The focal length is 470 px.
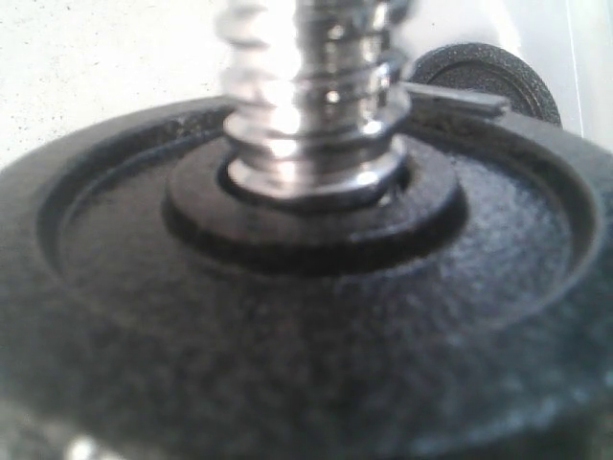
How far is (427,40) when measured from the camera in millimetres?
252

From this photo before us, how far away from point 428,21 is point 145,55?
0.485 ft

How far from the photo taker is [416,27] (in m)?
0.253

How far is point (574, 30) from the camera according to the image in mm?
270

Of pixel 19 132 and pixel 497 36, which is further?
pixel 497 36

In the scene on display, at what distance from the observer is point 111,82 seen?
220 millimetres

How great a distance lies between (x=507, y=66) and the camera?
9.44 inches

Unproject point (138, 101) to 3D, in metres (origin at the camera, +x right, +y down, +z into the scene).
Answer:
(-0.077, -0.050, 0.220)

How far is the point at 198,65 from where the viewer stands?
0.746 feet

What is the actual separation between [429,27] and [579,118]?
95 millimetres

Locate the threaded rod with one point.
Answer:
[311, 86]

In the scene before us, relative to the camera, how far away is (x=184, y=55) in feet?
0.746

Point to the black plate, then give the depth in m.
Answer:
(490, 75), 0.238 m

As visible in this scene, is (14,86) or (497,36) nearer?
(14,86)

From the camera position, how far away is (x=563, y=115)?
0.841 ft

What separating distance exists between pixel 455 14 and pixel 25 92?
21.8 cm

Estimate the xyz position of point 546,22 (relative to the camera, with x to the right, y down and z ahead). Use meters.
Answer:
(0.136, -0.105, 0.268)
